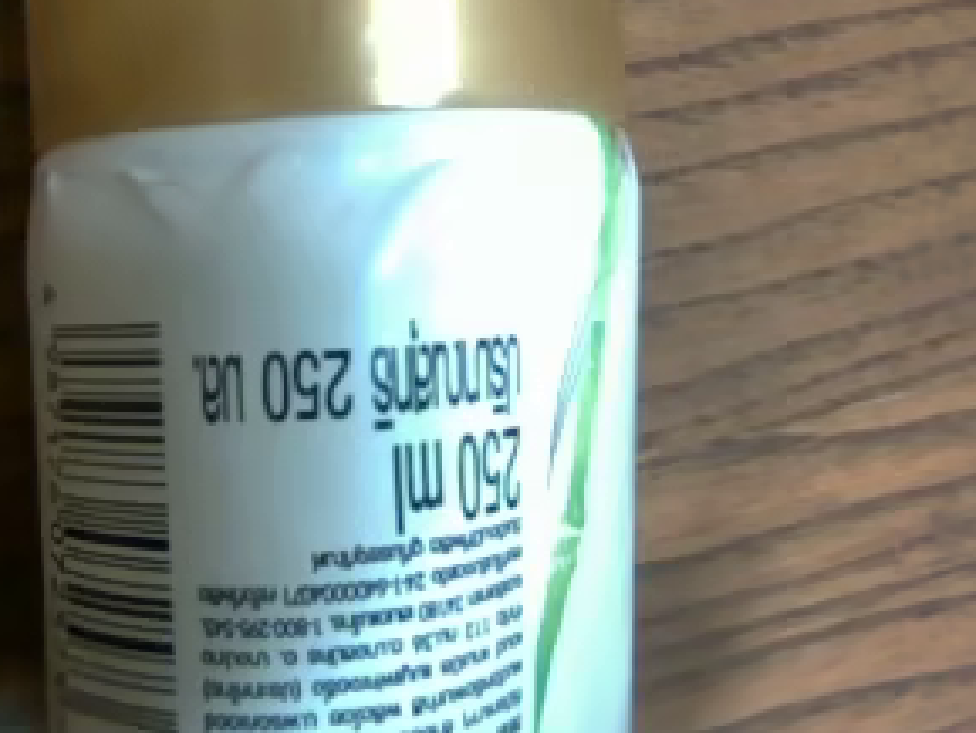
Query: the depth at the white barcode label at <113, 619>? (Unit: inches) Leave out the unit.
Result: 2.8
